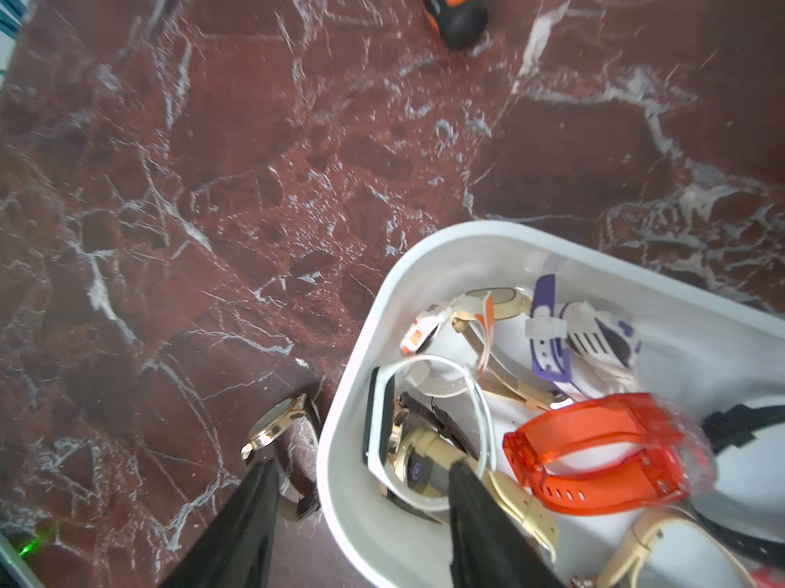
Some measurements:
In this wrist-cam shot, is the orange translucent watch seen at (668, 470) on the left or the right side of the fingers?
right
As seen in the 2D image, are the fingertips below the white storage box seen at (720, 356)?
yes
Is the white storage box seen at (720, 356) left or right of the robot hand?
right
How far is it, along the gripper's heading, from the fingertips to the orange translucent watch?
approx. 1.5in
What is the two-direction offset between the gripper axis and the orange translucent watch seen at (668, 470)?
5.4in right and 1.8in down
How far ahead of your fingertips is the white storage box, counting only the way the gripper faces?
approx. 2.7in
